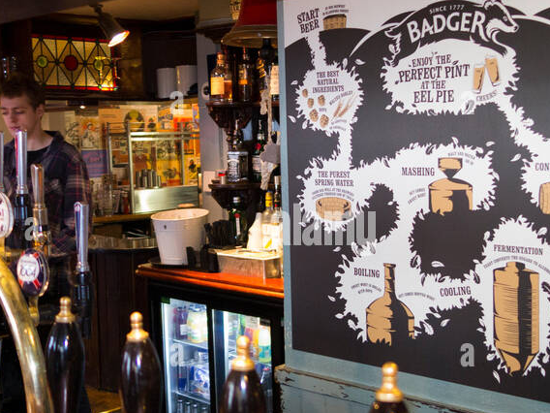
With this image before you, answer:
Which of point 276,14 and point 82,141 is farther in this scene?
point 82,141

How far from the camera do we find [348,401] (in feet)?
8.49

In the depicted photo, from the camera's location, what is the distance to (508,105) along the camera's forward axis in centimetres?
220

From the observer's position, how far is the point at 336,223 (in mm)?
2677

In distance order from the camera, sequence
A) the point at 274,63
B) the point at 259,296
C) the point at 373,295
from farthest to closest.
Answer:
the point at 274,63 → the point at 259,296 → the point at 373,295

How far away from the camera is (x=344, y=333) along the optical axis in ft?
8.66

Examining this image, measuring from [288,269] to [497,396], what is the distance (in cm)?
91

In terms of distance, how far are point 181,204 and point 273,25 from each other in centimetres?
632

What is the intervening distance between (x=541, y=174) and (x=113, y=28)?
5.05 meters

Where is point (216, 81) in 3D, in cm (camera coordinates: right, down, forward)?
(-39, -83, 569)

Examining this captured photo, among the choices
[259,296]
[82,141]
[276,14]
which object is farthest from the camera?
[82,141]

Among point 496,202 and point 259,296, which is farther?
point 259,296

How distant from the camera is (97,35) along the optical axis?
29.5 feet

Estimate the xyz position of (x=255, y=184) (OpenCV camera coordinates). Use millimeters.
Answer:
(-123, -135, 5344)

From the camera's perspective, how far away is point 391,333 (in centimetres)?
250

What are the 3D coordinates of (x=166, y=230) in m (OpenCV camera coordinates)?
(-0.59, 0.14, 4.55)

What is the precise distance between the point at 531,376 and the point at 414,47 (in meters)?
1.00

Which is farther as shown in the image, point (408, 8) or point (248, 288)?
point (248, 288)

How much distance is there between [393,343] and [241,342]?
164cm

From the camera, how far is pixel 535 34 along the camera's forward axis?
2147mm

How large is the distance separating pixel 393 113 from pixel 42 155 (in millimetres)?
1772

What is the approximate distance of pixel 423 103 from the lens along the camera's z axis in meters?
2.41

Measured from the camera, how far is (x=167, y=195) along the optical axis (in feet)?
31.0
